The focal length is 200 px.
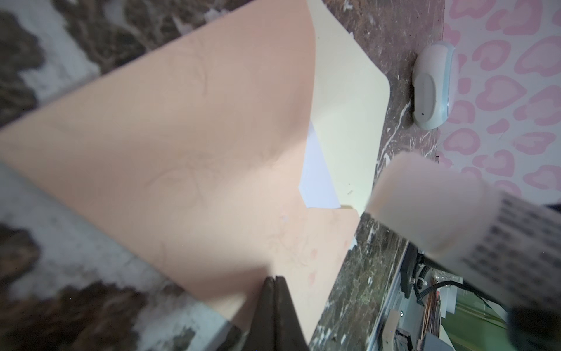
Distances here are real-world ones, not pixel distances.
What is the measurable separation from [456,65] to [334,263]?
0.307 m

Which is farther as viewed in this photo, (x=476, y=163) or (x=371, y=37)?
(x=476, y=163)

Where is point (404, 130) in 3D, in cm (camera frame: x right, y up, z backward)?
(17.8, 5.6, -26.5)

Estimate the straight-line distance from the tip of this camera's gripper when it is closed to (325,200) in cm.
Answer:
6.0

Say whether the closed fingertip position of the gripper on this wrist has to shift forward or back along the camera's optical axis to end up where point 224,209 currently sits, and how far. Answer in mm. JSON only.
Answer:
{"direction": "back", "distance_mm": 19}

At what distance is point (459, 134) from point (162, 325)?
72.3cm

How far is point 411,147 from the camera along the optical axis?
0.304m

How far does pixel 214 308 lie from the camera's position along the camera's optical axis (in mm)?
77

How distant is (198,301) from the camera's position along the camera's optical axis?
2.84 inches

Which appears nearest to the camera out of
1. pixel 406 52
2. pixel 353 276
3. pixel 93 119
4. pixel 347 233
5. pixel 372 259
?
pixel 93 119

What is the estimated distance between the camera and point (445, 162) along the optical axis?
1.871 feet

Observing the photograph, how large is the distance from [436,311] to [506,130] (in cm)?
51.1

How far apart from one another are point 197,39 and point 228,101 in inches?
0.78

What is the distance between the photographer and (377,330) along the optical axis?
25.2cm

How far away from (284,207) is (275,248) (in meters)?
0.020

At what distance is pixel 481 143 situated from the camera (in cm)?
50.5

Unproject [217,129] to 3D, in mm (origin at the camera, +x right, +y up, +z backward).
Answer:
(-20, 15, -70)

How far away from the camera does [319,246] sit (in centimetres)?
12.8

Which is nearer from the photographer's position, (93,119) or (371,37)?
(93,119)

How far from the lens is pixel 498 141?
0.485 metres

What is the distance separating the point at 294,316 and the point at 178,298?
4.0 cm

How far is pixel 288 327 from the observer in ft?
0.208

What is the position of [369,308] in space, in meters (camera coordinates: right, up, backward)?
(0.108, -0.139, -0.220)

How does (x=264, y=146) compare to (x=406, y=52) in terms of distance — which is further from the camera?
(x=406, y=52)

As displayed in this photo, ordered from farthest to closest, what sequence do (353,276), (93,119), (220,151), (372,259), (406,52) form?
(406,52) → (372,259) → (353,276) → (220,151) → (93,119)

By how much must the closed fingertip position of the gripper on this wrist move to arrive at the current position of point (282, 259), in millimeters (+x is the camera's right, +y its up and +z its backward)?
(6, 10, -9)

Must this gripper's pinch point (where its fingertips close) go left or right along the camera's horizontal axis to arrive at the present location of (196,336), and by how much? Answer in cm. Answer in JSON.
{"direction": "left", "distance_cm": 2.8}
